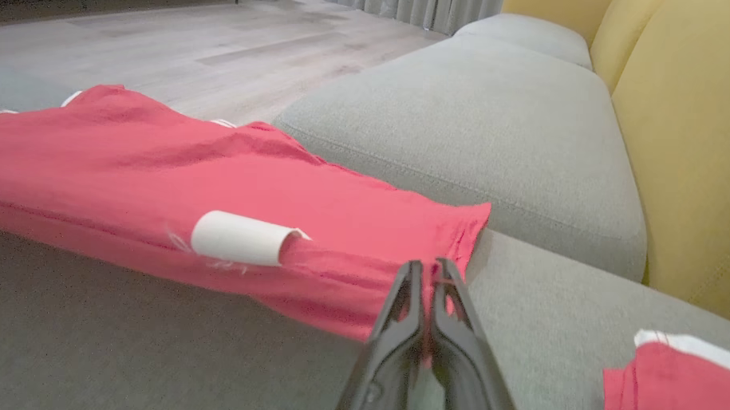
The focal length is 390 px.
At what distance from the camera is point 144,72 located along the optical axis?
1.564 metres

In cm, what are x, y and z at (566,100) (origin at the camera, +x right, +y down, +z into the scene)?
(41.8, -22.0, 78.5)

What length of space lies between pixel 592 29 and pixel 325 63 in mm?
1477

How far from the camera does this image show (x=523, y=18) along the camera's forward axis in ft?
6.619

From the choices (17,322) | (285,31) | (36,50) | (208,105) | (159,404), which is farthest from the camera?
(285,31)

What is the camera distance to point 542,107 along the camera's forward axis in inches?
27.47

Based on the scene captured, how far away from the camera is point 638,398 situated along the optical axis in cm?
16.0

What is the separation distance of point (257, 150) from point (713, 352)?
297 mm

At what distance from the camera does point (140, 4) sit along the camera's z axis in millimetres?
2397

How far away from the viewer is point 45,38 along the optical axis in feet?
5.706

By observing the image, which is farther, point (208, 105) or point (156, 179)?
point (208, 105)

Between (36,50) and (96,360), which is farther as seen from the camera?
(36,50)

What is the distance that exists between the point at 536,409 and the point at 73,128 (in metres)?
0.319

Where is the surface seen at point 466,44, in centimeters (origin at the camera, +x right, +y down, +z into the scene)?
(27.7, -43.7, 108.1)

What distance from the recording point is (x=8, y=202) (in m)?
0.201

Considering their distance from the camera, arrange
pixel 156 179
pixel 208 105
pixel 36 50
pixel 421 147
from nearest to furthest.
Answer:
pixel 156 179
pixel 421 147
pixel 208 105
pixel 36 50

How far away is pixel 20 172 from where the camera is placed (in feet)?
0.727

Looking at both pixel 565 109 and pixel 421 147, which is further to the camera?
pixel 565 109

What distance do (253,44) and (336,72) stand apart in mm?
479

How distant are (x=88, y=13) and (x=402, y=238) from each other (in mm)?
2497

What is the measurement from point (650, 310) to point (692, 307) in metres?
0.068

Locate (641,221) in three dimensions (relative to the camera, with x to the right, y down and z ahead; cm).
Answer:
(35.8, 1.9, 46.3)

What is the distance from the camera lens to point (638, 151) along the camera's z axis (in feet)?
2.223
